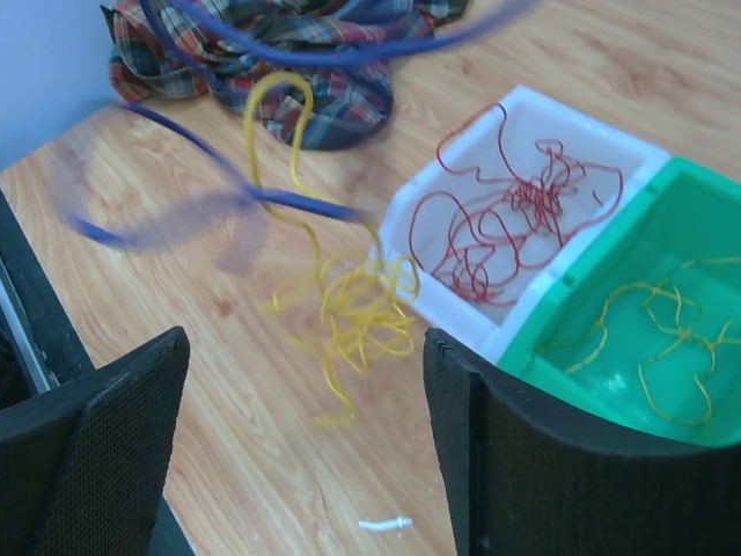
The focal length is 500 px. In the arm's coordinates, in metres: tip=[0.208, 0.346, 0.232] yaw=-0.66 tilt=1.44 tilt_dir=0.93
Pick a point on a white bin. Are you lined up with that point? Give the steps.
White bin: pixel (483, 324)
Spot straight below the gripper: (373, 481)
Gap right in the image: about 0.081 m
Gap up in the image: about 0.086 m
Image right, in the arm's axes = (cos(yaw), sin(yaw)) = (cos(-0.66), sin(-0.66)) = (0.790, -0.613)
Image up, in the arm's axes = (-sin(yaw), cos(yaw)) = (0.613, 0.790)
Move = gap right * image right + gap up * image up = 0.081 * (0.790, -0.613) + 0.086 * (0.613, 0.790) = (0.117, 0.018) m
New position = tip + move = (0.208, 0.346) + (0.117, 0.018) = (0.325, 0.364) m
Length of the move = sqrt(0.117^2 + 0.018^2) = 0.118 m
Lined up (within 0.02 m)? 0.118 >= 0.02, so no
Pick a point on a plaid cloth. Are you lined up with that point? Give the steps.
Plaid cloth: pixel (308, 26)
Spot straight below the gripper: (373, 481)
Gap right in the image: about -0.036 m
Gap up in the image: about 0.406 m
Image right, in the arm's axes = (cos(yaw), sin(yaw)) = (cos(-0.66), sin(-0.66)) = (0.790, -0.613)
Image up, in the arm's axes = (-sin(yaw), cos(yaw)) = (0.613, 0.790)
Move = gap right * image right + gap up * image up = -0.036 * (0.790, -0.613) + 0.406 * (0.613, 0.790) = (0.220, 0.343) m
New position = tip + move = (0.208, 0.346) + (0.220, 0.343) = (0.428, 0.689) m
Length of the move = sqrt(0.220^2 + 0.343^2) = 0.407 m
Lined up (within 0.02 m)? 0.407 >= 0.02, so no
